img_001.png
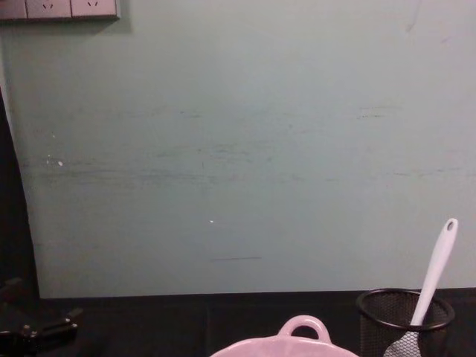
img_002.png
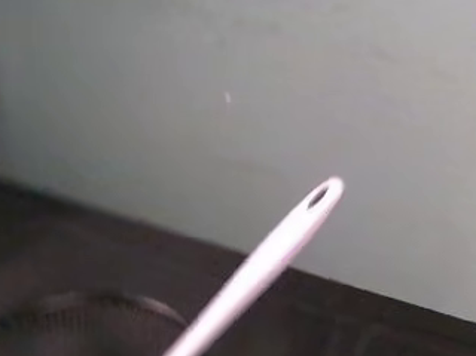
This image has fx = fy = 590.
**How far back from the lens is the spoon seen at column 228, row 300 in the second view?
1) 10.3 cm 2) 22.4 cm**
2

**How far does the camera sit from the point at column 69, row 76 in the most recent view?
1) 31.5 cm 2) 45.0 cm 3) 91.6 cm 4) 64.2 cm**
3

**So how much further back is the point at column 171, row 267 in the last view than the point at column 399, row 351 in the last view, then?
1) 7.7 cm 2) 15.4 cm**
1

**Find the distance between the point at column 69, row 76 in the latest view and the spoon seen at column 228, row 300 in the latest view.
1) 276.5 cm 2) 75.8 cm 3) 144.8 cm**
2

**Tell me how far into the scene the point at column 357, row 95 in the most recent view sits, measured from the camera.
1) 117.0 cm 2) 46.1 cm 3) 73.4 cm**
3

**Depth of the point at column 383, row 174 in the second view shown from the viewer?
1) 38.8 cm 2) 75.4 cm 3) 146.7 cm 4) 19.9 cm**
2

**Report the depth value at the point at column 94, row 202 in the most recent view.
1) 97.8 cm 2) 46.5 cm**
1

